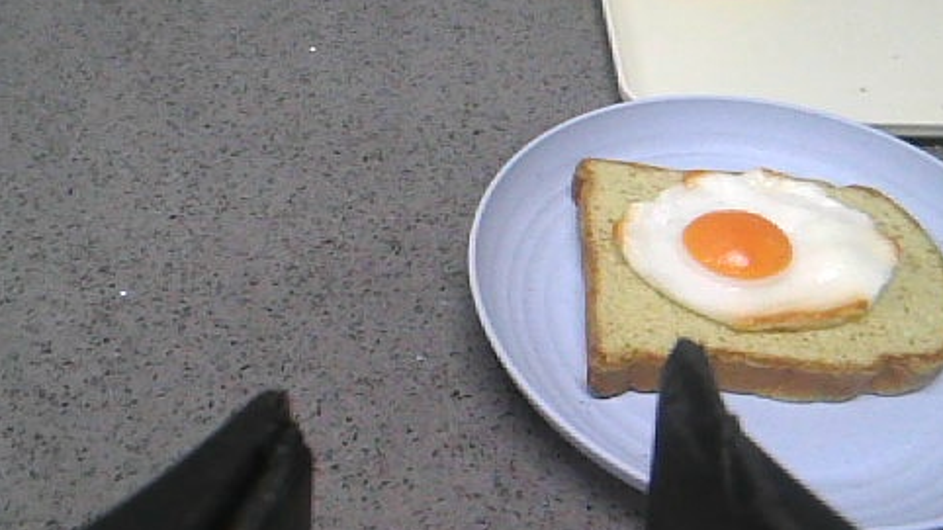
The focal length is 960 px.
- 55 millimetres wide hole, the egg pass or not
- nope
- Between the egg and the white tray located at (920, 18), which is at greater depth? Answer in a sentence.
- The white tray lies farther out.
